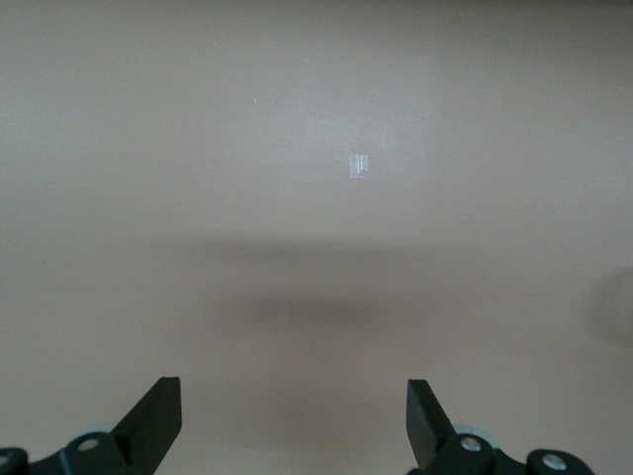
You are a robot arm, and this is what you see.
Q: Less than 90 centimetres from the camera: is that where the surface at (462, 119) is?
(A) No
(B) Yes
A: (B)
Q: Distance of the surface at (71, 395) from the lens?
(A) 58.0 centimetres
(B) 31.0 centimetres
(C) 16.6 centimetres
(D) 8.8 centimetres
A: (A)
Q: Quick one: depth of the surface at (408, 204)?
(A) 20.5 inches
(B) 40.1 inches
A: (A)
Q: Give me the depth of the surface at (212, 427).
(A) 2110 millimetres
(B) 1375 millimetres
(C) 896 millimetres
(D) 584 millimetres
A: (D)
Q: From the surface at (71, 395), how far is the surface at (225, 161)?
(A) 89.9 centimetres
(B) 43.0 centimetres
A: (B)
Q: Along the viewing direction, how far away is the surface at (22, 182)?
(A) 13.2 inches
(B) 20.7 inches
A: (B)
